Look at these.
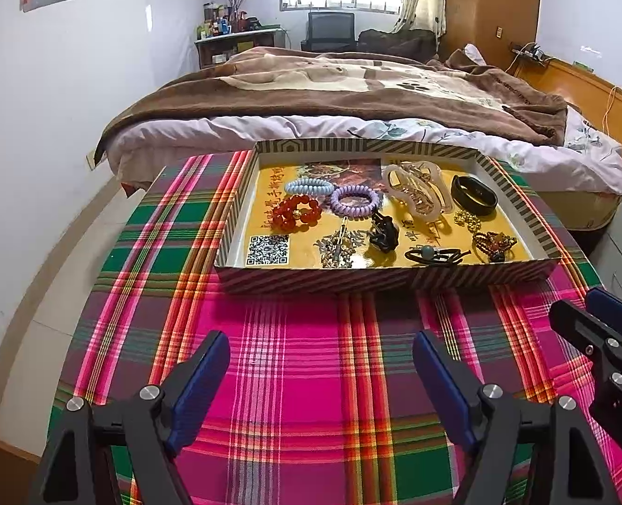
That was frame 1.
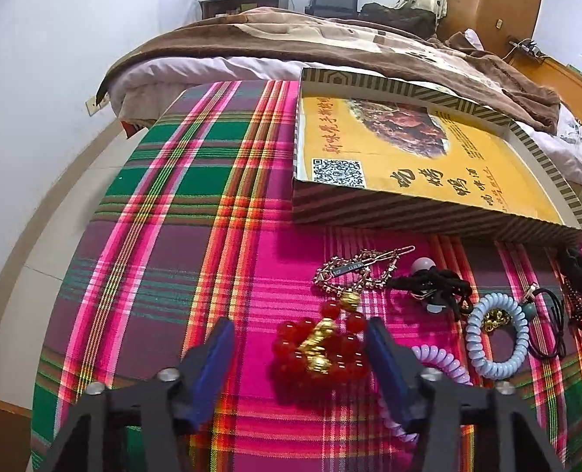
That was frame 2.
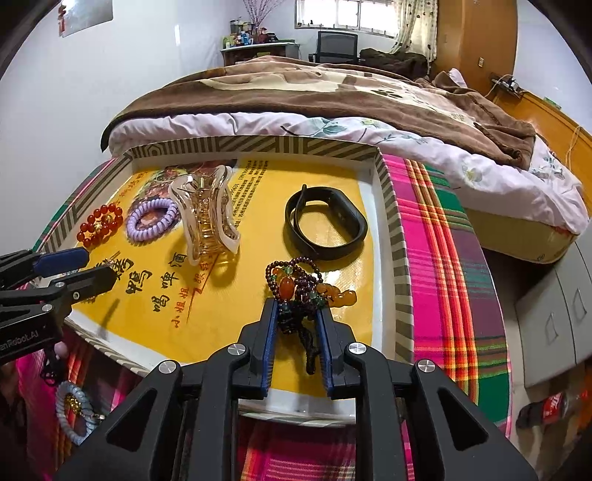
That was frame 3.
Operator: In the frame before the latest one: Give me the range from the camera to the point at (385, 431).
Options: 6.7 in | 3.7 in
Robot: 3.7 in
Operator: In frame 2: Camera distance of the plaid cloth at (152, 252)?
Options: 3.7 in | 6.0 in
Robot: 6.0 in
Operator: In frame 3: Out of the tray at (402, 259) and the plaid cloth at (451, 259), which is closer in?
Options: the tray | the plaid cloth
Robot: the tray
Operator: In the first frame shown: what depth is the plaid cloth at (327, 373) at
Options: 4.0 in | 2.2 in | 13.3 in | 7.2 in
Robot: 7.2 in
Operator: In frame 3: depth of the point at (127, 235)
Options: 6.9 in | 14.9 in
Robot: 6.9 in
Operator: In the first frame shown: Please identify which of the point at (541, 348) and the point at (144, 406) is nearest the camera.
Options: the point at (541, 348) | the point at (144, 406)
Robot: the point at (144, 406)
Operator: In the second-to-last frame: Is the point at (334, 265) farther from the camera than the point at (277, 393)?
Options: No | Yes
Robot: Yes
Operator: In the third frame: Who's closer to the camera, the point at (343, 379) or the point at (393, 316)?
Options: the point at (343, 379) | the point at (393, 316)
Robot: the point at (343, 379)
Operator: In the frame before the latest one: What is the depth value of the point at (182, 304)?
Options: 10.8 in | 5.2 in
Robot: 5.2 in
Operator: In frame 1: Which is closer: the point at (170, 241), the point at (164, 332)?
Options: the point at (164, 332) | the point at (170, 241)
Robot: the point at (164, 332)
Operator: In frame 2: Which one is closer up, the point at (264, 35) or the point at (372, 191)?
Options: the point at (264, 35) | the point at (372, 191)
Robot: the point at (372, 191)
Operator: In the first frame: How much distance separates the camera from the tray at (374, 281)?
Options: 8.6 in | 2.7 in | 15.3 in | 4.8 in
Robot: 8.6 in
